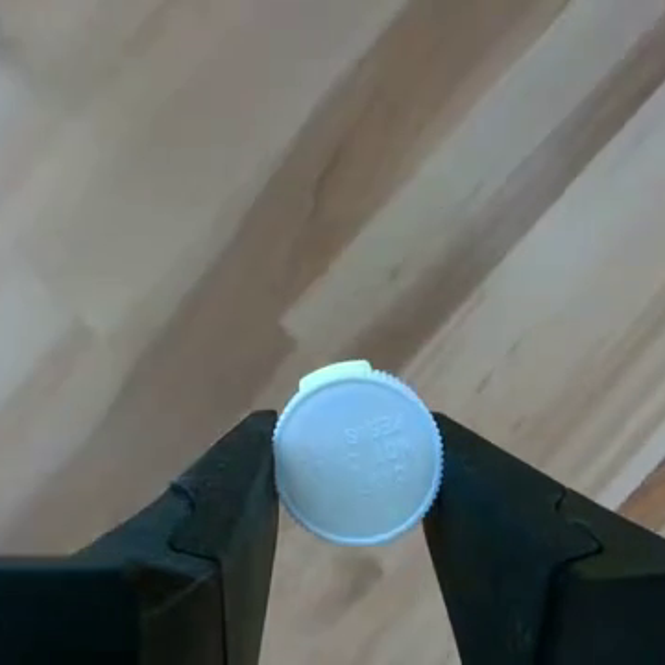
| depth at the cap near (359, 444) | 3.4 inches |
| grip width for the cap near (359, 444) | 1.0 inches |
